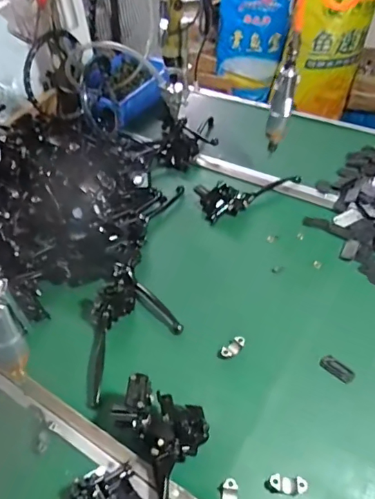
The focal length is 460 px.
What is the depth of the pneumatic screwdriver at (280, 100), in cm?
84.4
